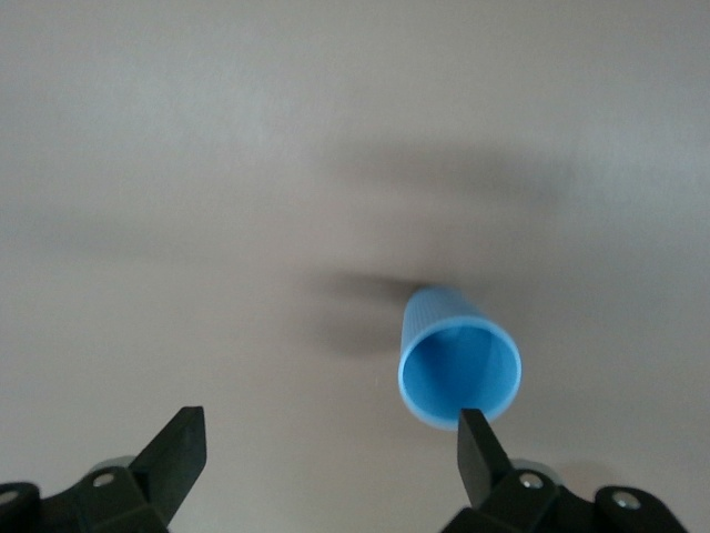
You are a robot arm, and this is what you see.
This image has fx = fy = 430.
The gap between the jaw tips and the cup is about 23.4 centimetres.
